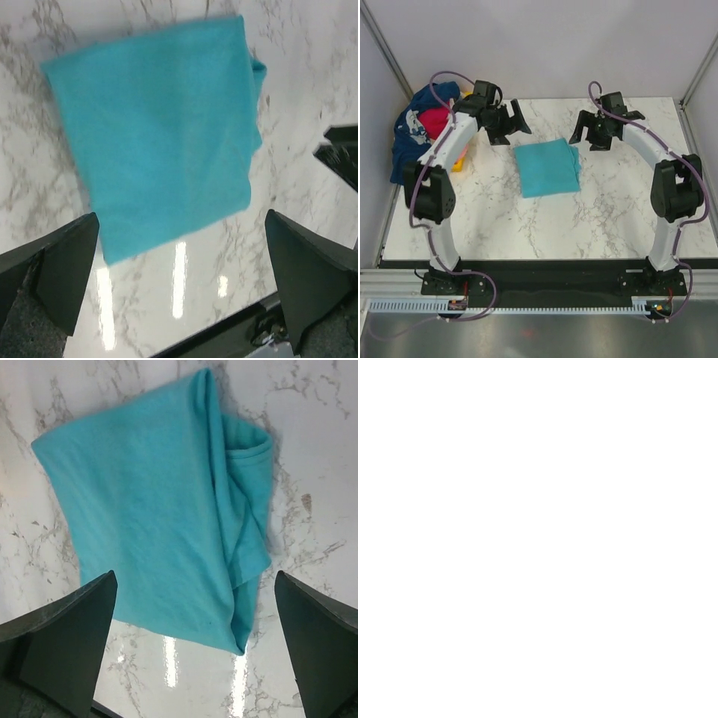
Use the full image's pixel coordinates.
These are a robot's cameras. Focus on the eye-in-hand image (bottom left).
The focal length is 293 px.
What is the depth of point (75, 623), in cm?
10.0
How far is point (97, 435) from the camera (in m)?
0.265
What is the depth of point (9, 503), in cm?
41.7
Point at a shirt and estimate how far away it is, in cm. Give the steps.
Position in the image: (154, 509)
Endpoints: (135, 398), (226, 650)
Apparent size = sqrt((226 - 135)^2 + (650 - 398)^2) = 268 px
Actual size ≈ 23.5 cm
Depth = focal length * actual size / apparent size = 293 * 23.5 / 268 = 25.7 cm
